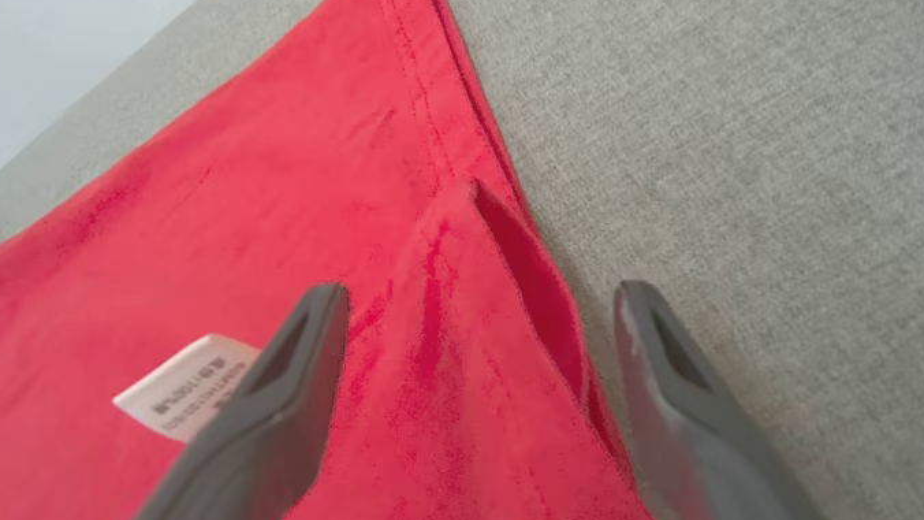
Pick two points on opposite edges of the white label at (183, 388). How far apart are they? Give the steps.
Actual size: about 2.4 cm
Edges: (145, 427), (232, 340)
Size in pixels = sqrt((232 - 145)^2 + (427 - 340)^2) = 123 px
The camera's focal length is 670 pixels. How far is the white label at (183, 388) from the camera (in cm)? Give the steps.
Depth = focal length * actual size / size in pixels = 670 * 2.4 / 123 = 13.1 cm
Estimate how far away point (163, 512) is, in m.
0.07
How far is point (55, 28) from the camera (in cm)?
51.7
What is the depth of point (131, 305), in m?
0.23
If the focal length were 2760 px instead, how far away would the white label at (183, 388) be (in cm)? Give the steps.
Depth = focal length * actual size / size in pixels = 2760 * 2.4 / 123 = 53.9 cm
